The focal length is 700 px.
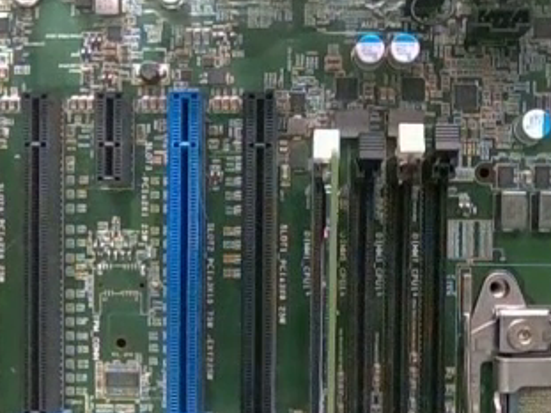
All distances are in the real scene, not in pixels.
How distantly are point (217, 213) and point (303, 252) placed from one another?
0.089ft

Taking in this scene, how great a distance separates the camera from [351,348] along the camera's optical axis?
0.638 feet

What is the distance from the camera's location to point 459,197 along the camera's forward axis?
0.647ft

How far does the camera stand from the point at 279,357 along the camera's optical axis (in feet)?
0.646

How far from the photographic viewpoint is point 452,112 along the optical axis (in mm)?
199

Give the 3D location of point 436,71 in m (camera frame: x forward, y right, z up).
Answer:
(0.200, 0.046, 0.038)

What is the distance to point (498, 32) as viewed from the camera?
0.636 feet

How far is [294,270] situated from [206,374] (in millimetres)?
39

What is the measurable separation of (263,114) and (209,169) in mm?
22

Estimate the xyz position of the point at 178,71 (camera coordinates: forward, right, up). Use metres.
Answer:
(0.203, -0.028, 0.038)

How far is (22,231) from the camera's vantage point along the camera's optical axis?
7.98 inches

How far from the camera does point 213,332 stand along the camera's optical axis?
19.8 centimetres

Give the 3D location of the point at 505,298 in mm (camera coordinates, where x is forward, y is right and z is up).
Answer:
(194, 65, -26)

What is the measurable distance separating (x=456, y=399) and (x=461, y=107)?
0.272 ft

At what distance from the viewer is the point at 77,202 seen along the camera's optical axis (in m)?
0.202

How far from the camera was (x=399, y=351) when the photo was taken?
19.4 centimetres

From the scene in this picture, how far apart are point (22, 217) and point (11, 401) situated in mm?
54

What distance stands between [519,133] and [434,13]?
1.65 inches
